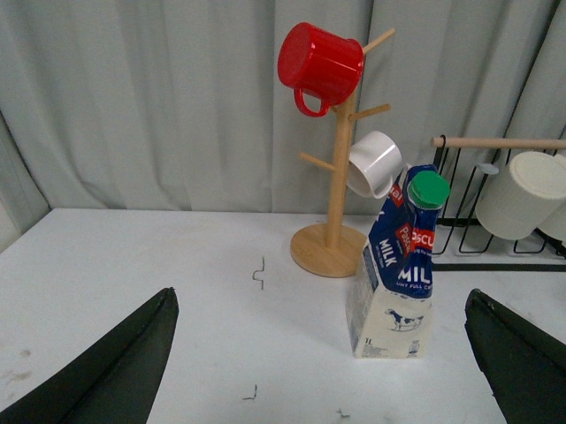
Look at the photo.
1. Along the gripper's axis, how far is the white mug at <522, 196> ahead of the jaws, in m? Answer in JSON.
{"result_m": 0.296}
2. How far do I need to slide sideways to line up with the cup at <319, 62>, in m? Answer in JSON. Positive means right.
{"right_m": 0.028}
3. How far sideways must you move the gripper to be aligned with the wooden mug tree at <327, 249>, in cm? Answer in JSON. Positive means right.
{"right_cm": 5.8}
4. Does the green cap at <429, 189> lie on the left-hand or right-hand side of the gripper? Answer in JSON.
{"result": "right"}
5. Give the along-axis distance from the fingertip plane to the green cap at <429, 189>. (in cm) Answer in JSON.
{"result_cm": 18.0}
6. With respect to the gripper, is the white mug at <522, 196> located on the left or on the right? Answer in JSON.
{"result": "right"}
